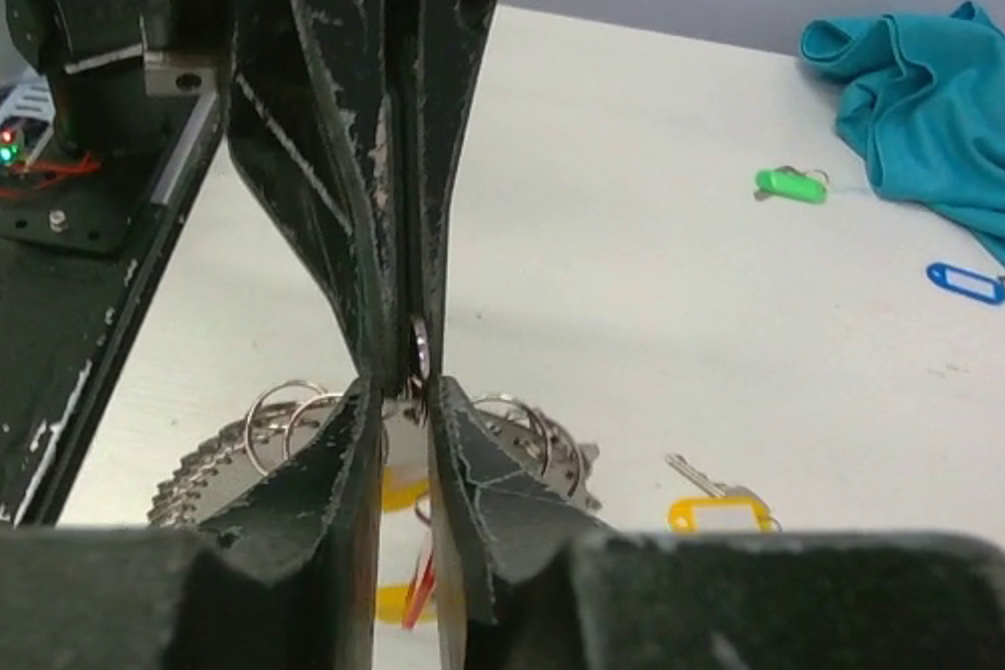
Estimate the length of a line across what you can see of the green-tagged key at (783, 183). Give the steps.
Physical size ≈ 4.9 cm
Opposite edges: (755, 178), (826, 192)
Size in the image = √((826 − 755)² + (192 − 178)²) = 72 px
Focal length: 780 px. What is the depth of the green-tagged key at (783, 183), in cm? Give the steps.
Distance = focal length × physical size ÷ size in the image = 780 × 4.9 ÷ 72 = 53.1 cm
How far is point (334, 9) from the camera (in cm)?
13.7
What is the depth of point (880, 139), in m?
0.555
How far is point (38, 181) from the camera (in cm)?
44.5
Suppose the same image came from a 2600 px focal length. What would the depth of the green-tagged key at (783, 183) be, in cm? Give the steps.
Distance = focal length × physical size ÷ size in the image = 2600 × 4.9 ÷ 72 = 176.9 cm
